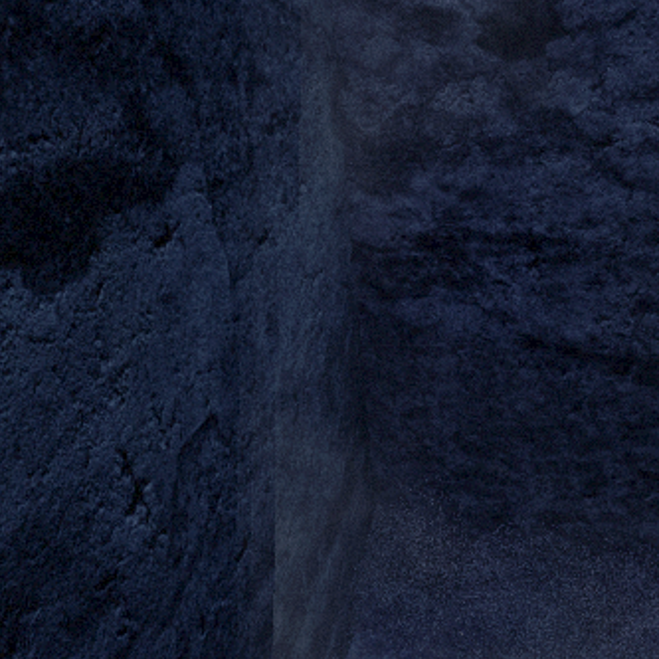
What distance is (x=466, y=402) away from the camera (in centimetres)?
327

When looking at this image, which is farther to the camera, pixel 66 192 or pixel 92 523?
pixel 92 523

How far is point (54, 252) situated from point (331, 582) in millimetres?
2254

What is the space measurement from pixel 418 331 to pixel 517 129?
1.11 m

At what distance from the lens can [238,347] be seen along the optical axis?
2035 millimetres

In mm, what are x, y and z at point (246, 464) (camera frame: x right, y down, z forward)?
(-253, 411, 2145)

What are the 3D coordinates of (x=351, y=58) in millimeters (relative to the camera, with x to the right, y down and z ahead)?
(102, -1228, 2708)

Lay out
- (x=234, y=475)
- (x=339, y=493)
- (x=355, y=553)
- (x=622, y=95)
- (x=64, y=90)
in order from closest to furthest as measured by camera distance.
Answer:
(x=64, y=90), (x=234, y=475), (x=622, y=95), (x=339, y=493), (x=355, y=553)

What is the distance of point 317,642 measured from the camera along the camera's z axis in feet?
9.56

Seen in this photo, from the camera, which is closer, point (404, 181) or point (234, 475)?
point (234, 475)

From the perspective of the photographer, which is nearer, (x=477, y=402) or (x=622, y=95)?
(x=622, y=95)

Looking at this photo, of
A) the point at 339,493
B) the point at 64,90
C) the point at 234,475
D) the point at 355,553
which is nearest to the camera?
the point at 64,90

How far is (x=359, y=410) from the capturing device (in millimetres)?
3346

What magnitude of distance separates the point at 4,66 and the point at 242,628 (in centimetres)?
179

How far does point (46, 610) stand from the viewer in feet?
4.48

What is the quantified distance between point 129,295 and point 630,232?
2.12 meters

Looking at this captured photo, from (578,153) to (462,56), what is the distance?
0.65m

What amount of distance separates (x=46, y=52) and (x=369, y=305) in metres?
2.18

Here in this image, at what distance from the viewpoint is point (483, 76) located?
8.37ft

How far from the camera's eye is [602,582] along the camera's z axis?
3.22 meters

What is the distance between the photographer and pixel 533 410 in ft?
10.4

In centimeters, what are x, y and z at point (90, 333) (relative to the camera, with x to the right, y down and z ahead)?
(-49, 0, 140)

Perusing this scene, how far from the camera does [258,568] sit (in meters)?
2.29
